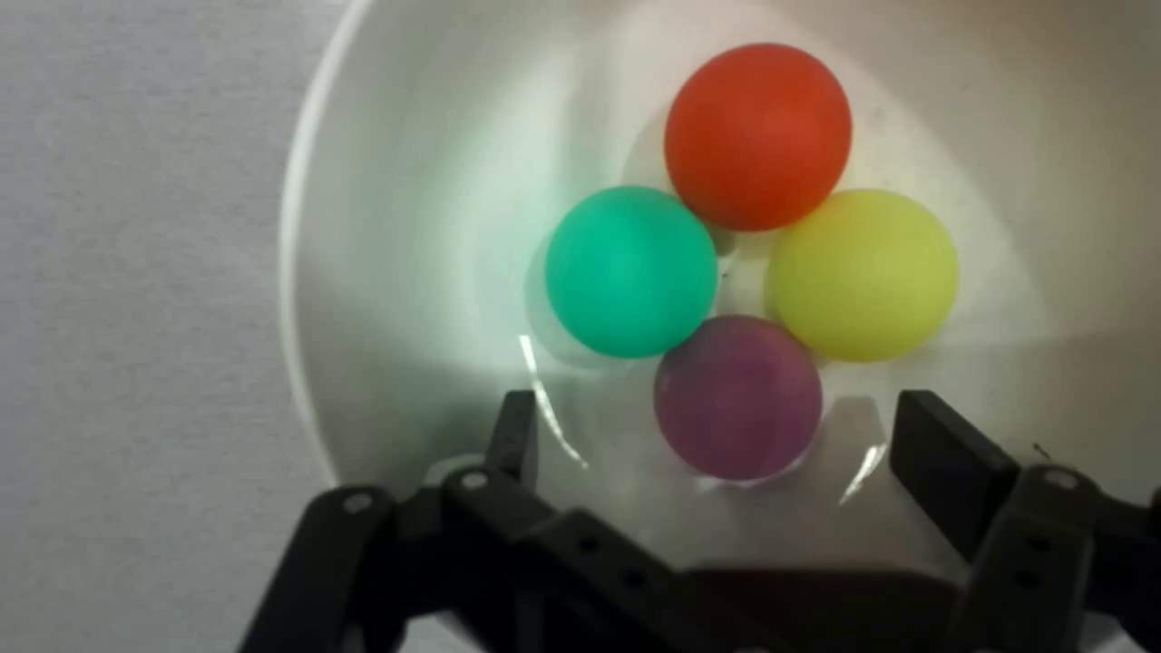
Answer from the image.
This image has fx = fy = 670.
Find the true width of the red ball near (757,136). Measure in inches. 1.5 in.
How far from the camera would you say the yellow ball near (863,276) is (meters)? 0.144 m.
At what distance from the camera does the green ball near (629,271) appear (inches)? 5.5 in.
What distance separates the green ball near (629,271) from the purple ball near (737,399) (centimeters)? 4.1 cm.
